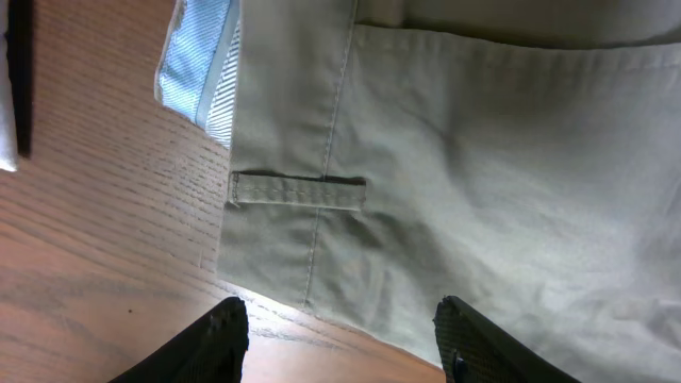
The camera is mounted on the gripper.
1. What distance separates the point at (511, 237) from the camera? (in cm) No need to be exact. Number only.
18
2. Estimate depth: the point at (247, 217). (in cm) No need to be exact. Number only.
18
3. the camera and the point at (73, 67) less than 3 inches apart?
no
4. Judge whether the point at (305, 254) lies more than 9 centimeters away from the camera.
yes
